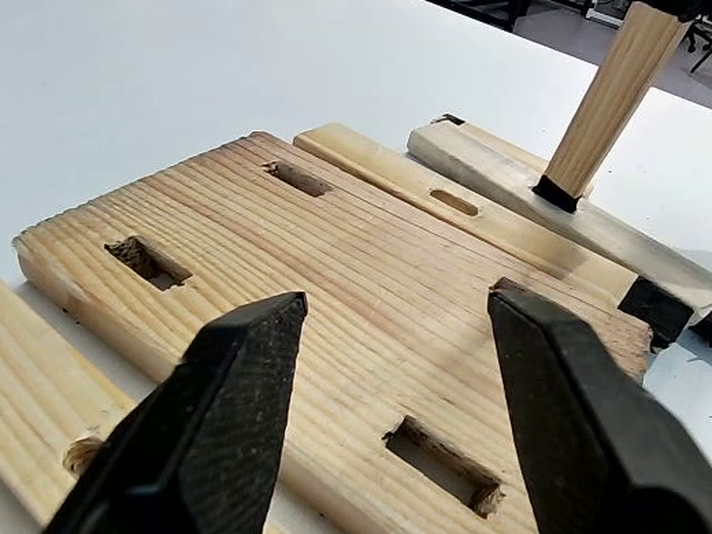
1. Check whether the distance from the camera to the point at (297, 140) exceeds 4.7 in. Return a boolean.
true
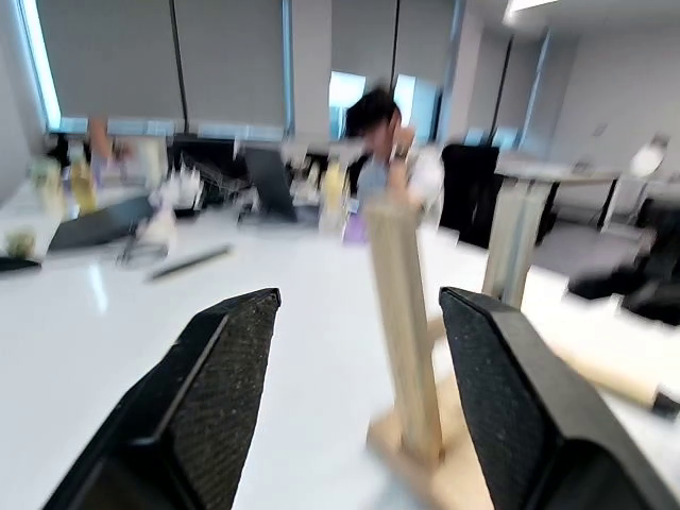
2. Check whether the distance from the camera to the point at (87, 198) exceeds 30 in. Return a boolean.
true
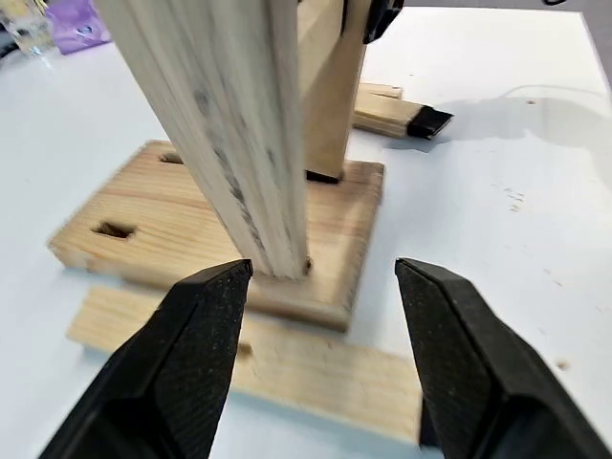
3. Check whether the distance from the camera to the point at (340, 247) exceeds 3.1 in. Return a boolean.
true
